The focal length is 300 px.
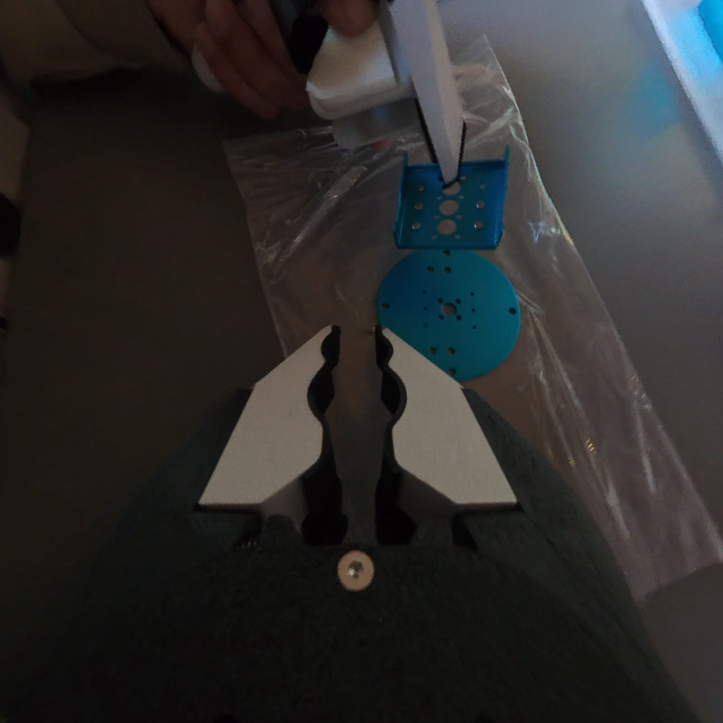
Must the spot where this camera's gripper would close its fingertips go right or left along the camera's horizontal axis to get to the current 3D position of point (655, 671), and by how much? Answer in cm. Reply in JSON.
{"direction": "right", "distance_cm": 4.2}

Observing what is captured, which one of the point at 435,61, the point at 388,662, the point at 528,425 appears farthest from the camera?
the point at 528,425

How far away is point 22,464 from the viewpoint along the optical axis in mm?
147

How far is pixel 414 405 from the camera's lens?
8.9 cm

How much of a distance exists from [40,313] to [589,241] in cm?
31.6

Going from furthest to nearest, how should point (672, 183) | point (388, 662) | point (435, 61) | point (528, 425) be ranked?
point (672, 183), point (528, 425), point (435, 61), point (388, 662)

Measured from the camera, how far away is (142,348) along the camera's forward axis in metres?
0.162

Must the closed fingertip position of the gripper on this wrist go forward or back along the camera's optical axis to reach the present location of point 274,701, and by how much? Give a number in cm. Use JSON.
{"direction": "back", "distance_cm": 11.5}

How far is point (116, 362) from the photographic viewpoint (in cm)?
16.0

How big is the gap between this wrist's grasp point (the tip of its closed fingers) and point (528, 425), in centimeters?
10.0

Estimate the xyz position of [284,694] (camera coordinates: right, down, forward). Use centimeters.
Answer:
(-1.0, 4.2, 3.8)

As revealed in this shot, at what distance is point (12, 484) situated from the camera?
0.145 meters

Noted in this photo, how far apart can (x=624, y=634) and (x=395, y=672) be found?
0.036m

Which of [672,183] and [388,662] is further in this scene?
[672,183]

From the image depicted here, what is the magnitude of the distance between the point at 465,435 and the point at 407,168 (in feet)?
0.425

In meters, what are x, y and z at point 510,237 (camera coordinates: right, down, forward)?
(0.090, -0.075, 0.182)

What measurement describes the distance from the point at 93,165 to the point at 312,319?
17.0cm

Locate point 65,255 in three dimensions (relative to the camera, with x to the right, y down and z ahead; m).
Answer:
(-0.168, -0.060, 0.172)

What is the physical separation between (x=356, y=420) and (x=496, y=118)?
0.199m

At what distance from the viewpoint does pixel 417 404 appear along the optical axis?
3.49 inches

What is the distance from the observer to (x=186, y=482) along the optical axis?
6.7 centimetres

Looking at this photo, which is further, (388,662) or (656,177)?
(656,177)

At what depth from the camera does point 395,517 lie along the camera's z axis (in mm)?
146

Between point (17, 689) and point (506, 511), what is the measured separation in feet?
0.701

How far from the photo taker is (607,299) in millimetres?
175

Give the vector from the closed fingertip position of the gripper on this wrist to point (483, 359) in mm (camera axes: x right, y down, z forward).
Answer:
(67, 14, 11)

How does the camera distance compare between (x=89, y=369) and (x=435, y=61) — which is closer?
(x=435, y=61)
